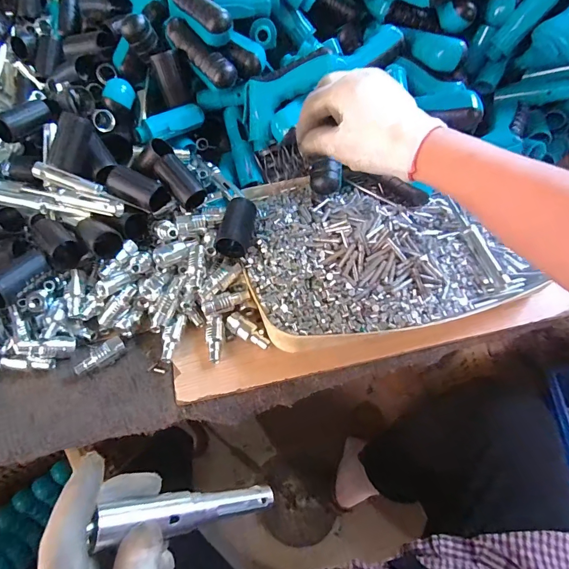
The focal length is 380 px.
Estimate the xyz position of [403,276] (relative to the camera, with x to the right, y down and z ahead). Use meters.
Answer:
(0.118, -0.008, 0.388)

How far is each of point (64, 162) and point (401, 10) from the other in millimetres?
497

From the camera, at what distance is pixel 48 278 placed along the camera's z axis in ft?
1.297

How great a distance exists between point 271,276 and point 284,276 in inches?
0.54

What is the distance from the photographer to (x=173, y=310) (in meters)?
0.403

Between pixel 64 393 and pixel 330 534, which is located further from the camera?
pixel 330 534

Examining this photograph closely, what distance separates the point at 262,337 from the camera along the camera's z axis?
1.306ft

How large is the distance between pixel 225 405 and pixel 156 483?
135 mm

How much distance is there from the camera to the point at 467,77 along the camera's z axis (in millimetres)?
558

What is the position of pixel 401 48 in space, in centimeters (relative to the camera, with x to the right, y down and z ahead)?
(15.5, -31.6, 51.3)

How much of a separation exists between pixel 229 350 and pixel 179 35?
391 millimetres

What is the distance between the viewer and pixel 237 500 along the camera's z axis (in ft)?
0.901

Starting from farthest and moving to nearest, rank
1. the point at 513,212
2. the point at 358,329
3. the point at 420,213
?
the point at 420,213, the point at 358,329, the point at 513,212

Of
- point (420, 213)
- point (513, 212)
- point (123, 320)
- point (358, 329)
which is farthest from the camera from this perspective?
point (420, 213)

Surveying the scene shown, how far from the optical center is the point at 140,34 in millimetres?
454

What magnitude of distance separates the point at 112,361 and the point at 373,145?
0.330 metres

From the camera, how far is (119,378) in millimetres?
391

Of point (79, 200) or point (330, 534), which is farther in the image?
point (330, 534)

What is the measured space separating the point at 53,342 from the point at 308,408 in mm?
683

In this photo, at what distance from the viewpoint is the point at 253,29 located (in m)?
0.477

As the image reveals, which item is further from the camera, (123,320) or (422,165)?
(123,320)

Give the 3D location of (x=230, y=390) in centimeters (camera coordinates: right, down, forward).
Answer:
(-5.4, 10.6, 38.1)

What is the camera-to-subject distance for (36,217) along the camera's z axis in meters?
0.434
